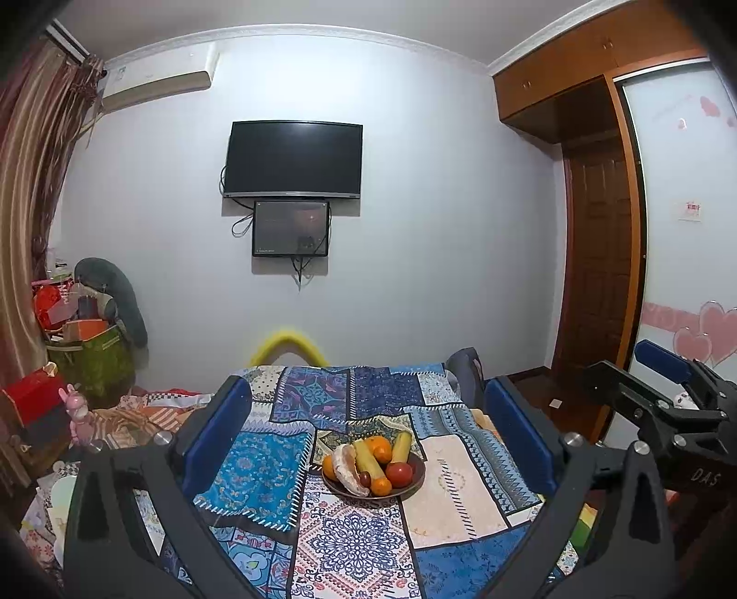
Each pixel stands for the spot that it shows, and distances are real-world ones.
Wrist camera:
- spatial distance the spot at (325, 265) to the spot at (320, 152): 0.61 metres
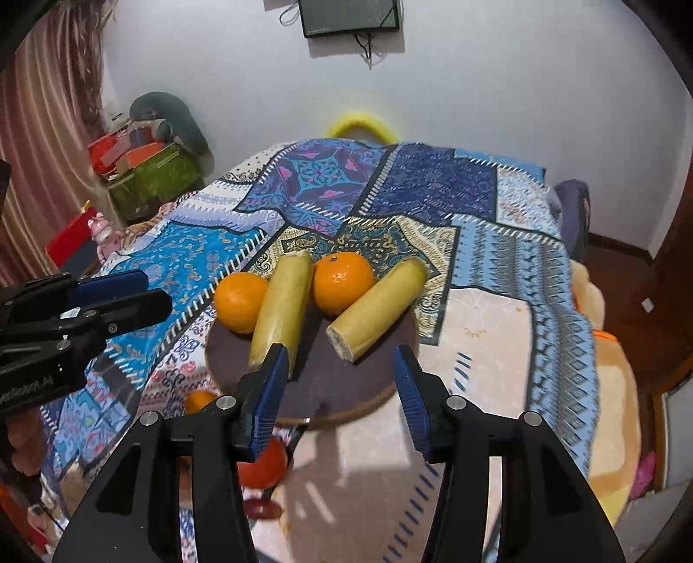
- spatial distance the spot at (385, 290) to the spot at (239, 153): 1.43 metres
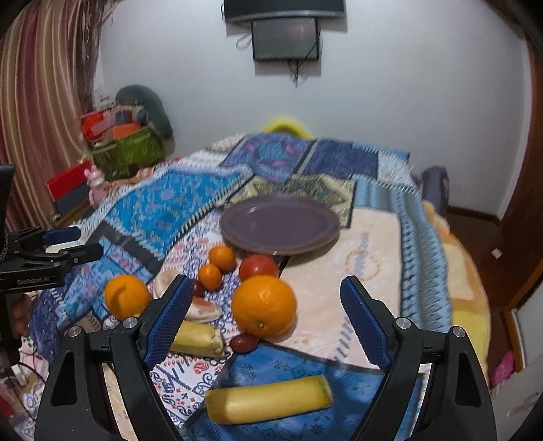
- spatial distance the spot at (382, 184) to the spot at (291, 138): 0.34 metres
